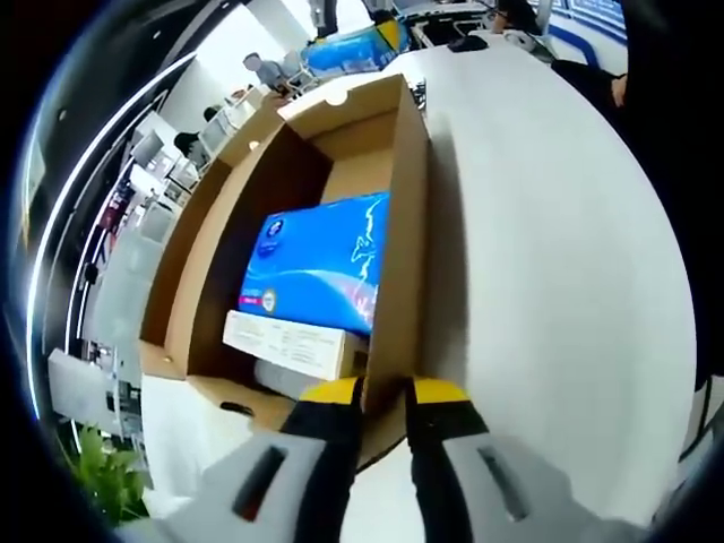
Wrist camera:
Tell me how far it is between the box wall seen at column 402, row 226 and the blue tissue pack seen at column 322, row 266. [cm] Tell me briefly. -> About 5.3cm, straight-line.
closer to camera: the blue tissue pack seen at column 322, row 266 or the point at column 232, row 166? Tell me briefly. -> The blue tissue pack seen at column 322, row 266 is closer to the camera.
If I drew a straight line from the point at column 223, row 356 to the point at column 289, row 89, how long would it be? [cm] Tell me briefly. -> Just about 335.2cm.
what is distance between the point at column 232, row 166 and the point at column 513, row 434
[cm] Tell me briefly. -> It's about 46.3cm.
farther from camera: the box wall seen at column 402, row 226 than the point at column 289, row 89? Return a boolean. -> false
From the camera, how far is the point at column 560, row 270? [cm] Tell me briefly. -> The point at column 560, row 270 sits about 13.7cm away.
